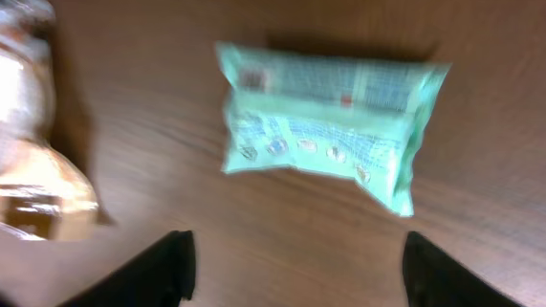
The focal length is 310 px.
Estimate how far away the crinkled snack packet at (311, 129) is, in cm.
18.0
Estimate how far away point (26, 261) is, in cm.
38.0
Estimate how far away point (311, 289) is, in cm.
23.5
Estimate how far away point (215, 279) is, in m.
0.269
